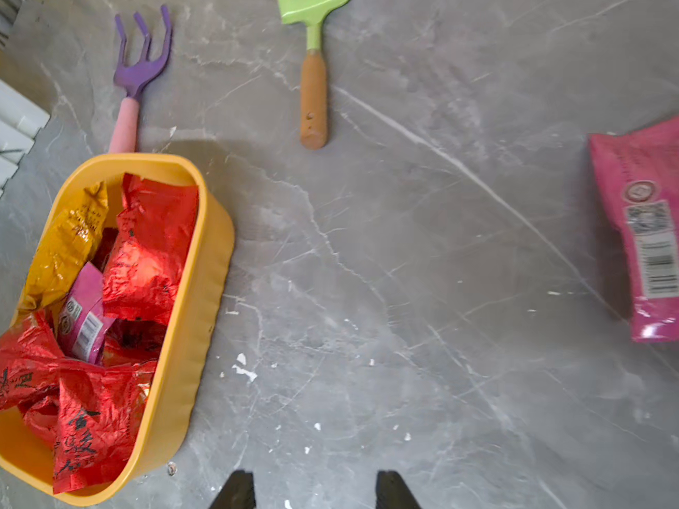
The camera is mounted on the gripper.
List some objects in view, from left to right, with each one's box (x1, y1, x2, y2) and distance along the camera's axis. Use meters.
1. yellow foil packet: [15, 181, 108, 320]; 0.274 m
2. red foil packet: [53, 361, 156, 493]; 0.223 m
3. pink snack packet: [58, 263, 116, 364]; 0.264 m
4. red foil packet: [103, 174, 199, 325]; 0.241 m
5. purple garden fork: [108, 5, 173, 153]; 0.403 m

